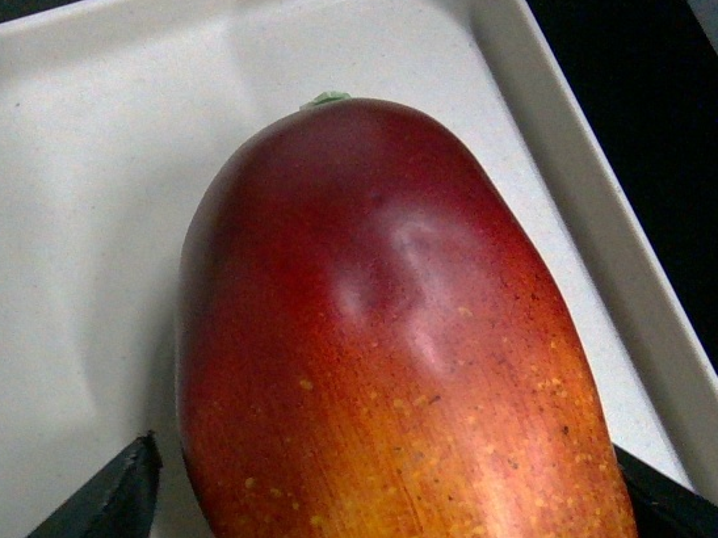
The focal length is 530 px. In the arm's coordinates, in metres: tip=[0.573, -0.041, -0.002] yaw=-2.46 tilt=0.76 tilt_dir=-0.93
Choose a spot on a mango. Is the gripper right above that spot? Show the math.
Mango: at (403, 389)
Where the gripper would land: (357, 441)
Error right in the picture ≈ 0.002 m
Error up in the picture ≈ 0.006 m
Picture right, in the arm's axes = (cos(yaw), sin(yaw)) = (cos(-2.46), sin(-2.46)) = (-0.777, -0.630)
Picture up, in the arm's axes = (-sin(yaw), cos(yaw)) = (0.630, -0.777)
Move = error right × picture right + error up × picture up = 0.002 × (-0.777, -0.630) + 0.006 × (0.630, -0.777) = (0.002, -0.006) m
Target = tip + move = (0.573, -0.041) + (0.002, -0.006) = (0.575, -0.047) m
Distance to move = √(0.002² + (-0.006)²) = 0.006 m
Lined up (within 0.02 m)? 0.006 < 0.02, so yes
